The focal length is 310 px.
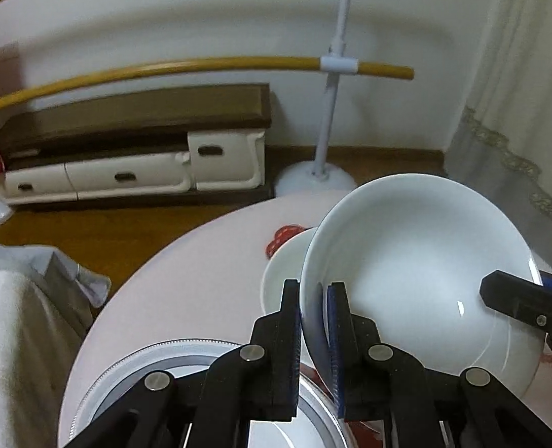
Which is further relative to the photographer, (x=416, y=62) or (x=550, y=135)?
(x=416, y=62)

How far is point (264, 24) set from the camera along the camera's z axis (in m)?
1.414

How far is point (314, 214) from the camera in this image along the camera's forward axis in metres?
0.436

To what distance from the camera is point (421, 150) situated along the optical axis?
2011 mm

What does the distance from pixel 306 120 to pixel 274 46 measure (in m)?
0.481

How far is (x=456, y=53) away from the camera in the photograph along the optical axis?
1.501 m

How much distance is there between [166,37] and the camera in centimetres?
142.3

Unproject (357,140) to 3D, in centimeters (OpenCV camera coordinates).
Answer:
(52.1, -53.7, 198.5)

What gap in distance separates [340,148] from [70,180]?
5.378 ft

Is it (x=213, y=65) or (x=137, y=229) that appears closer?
(x=213, y=65)

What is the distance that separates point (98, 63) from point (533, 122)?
7.640 ft

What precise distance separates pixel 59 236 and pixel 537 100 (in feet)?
8.552

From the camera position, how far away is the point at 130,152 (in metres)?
1.474

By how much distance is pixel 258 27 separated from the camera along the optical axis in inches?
56.11

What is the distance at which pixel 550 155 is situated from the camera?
3.430 ft

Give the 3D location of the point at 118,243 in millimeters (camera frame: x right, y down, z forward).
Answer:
(-820, 104, 1534)
